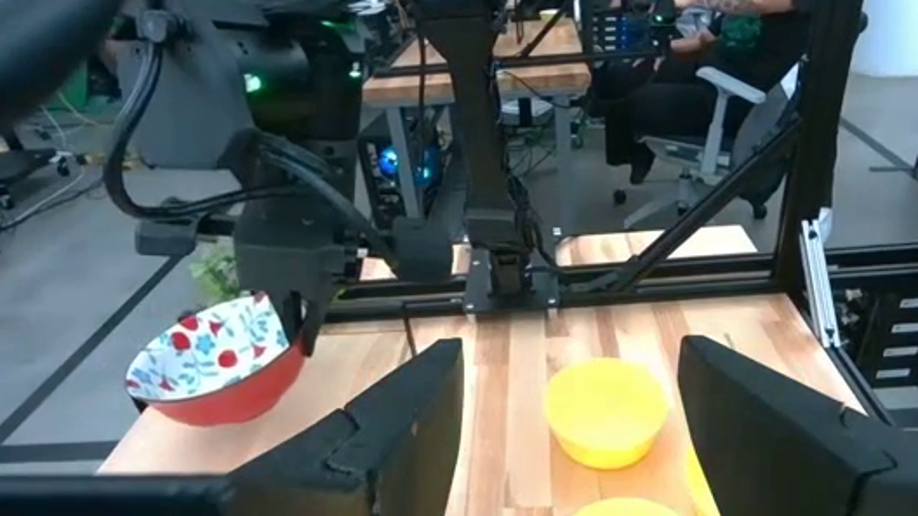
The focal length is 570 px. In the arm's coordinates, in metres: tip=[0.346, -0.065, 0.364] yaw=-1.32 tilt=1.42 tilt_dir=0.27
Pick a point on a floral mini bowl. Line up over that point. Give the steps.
Floral mini bowl: pixel (199, 374)
Going straight down, the gripper lands: below the picture
Gap right in the picture ~ -0.277 m
Gap up in the picture ~ 0.240 m
Picture right, in the arm's axes = (cos(yaw), sin(yaw)) = (cos(-1.32), sin(-1.32)) = (0.248, -0.969)
Picture up, in the arm's axes = (-sin(yaw), cos(yaw)) = (0.969, 0.248)
Move = gap right * picture right + gap up * picture up = -0.277 * (0.248, -0.969) + 0.240 * (0.969, 0.248) = (0.164, 0.328) m
Target = tip + move = (0.346, -0.065) + (0.164, 0.328) = (0.510, 0.263) m
Length of the move = sqrt(0.164**2 + 0.328**2) = 0.367 m
Already lined up (within 0.02 m)? 0.367 >= 0.02, so no
